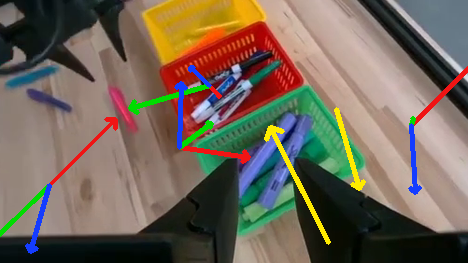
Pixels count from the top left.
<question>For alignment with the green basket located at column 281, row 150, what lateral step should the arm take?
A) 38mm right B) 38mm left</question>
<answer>A</answer>
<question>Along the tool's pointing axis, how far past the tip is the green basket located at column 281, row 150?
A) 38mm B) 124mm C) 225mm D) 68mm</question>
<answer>C</answer>
